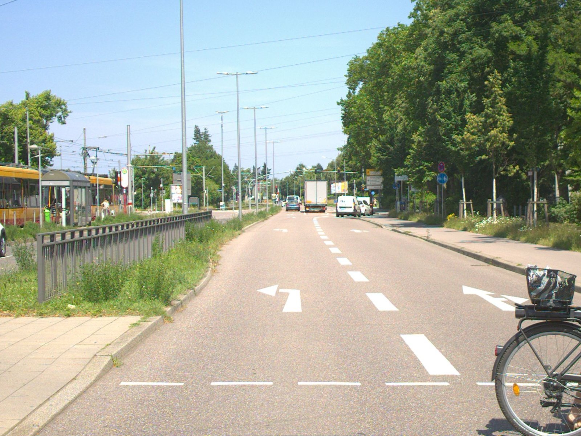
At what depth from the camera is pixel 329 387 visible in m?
9.87

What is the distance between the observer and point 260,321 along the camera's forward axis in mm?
15201

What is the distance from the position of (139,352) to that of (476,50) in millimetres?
49275

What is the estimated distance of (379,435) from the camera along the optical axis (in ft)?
26.0

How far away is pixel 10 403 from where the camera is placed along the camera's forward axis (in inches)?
348

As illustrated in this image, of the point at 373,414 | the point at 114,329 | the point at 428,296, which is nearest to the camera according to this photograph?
the point at 373,414

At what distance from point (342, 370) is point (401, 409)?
6.58 feet

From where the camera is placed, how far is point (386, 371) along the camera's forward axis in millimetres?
10688

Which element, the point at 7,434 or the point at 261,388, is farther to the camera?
the point at 261,388

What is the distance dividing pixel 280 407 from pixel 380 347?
3.67 m

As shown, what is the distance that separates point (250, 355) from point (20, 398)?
3172mm

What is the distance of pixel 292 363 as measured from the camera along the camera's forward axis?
11274 millimetres

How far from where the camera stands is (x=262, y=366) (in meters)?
11.2

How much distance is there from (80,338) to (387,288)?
29.7 feet

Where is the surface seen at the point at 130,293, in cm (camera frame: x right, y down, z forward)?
(-200, 93, 1559)

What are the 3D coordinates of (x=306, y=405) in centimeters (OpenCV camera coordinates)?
(12, 135, 905)

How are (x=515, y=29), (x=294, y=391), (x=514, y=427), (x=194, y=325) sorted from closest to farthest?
1. (x=514, y=427)
2. (x=294, y=391)
3. (x=194, y=325)
4. (x=515, y=29)

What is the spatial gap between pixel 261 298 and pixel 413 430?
34.5ft

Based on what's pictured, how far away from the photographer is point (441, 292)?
19.8 metres

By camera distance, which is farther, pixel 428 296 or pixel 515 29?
pixel 515 29

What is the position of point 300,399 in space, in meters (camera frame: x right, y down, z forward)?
(0.08, 1.34, 9.22)

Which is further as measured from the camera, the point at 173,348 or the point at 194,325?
the point at 194,325

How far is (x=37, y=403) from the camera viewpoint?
8.86m
